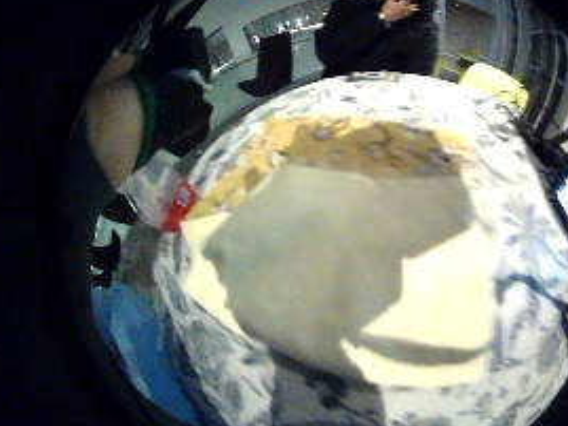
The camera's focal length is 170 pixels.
Which is at a greater distance from the camera, point (469,142) or point (417,338)?
=> Seen from the camera, of point (469,142) and point (417,338) the further one is point (469,142).
Any idea how far point (267,270) is from point (366,190)? I need it in cm.
=> The distance from point (267,270) to point (366,190) is 10.3 cm.
Looking at this photo, what's the depth of point (231,256)? I need it in cm.
=> Measured from the camera, point (231,256) is 13.6 cm away.
